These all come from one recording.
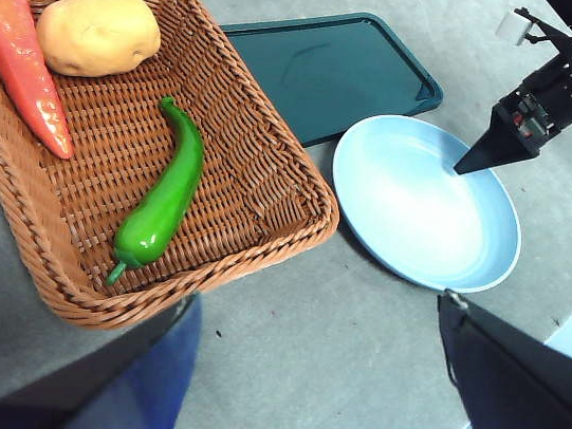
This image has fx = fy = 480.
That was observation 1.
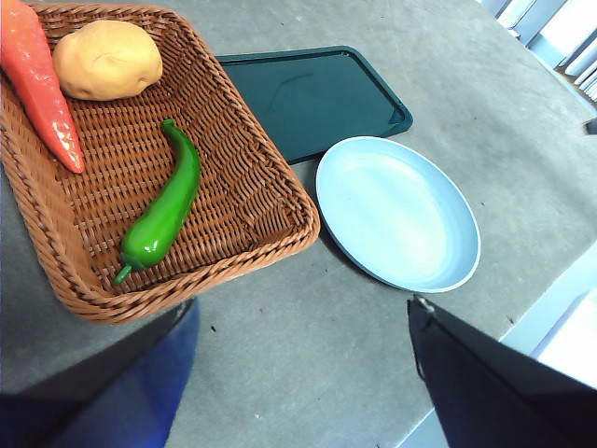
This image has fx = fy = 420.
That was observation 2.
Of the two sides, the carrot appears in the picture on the left.
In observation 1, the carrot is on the left.
